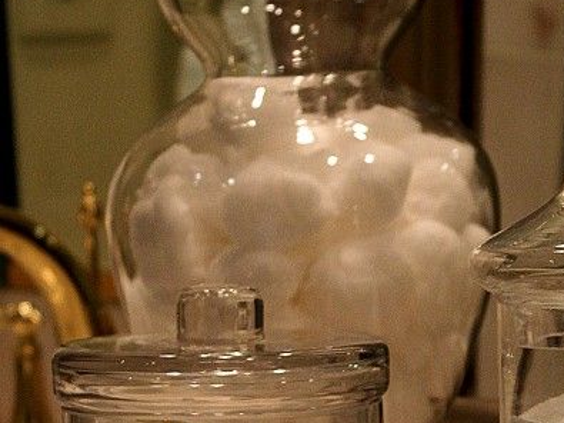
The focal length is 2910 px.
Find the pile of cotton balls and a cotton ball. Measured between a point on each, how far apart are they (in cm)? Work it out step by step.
Pile of cotton balls: pixel (319, 235), depth ≈ 95.3 cm
Cotton ball: pixel (361, 290), depth ≈ 95.3 cm
Offset in the image plane ≈ 2.3 cm
Depth offset = 95.3 - 95.3 = 0.0 cm
Total distance = √(offset in the image plane² + depth offset²) = √(2.3² + 0.0²) = 2.3 cm
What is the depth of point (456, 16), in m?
1.175
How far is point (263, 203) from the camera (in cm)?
94.8
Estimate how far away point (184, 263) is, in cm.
97.1
